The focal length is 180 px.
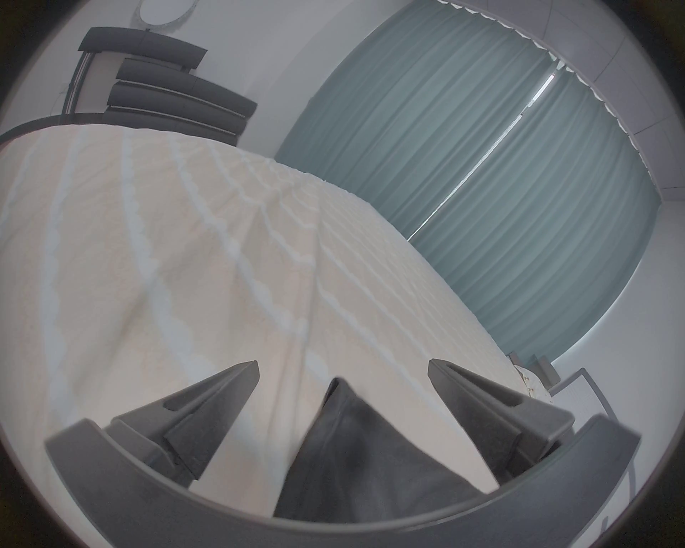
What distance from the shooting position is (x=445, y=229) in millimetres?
1232

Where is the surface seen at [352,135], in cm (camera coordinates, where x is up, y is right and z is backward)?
(121.5, 9.3, -137.8)

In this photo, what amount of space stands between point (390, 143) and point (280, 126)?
1.161 m

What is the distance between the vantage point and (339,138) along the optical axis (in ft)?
4.721

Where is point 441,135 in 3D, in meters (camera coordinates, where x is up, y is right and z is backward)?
(1.039, 0.746, -1.078)

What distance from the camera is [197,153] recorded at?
0.216m

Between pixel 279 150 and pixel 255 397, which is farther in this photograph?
pixel 279 150

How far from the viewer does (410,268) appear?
0.568 m

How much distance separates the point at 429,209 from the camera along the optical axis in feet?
4.119

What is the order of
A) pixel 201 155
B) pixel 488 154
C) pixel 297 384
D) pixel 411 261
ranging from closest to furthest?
pixel 297 384 < pixel 201 155 < pixel 411 261 < pixel 488 154

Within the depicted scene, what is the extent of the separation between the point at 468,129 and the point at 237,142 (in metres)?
1.995

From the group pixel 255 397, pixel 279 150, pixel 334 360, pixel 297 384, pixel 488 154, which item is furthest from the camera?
pixel 279 150

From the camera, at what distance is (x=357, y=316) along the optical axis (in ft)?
0.677

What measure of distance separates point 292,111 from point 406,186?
1.406m

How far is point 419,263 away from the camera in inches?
29.64

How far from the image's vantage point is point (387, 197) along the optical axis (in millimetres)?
1376

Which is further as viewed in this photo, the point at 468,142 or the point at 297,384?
the point at 468,142

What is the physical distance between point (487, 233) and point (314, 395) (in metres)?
1.500

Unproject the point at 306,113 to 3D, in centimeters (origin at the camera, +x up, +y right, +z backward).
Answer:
(164.0, -36.1, -150.6)

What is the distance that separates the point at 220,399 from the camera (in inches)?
2.15

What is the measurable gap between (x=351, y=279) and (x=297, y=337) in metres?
0.138

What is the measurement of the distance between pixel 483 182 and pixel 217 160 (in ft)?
5.000

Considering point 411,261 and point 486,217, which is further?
point 486,217
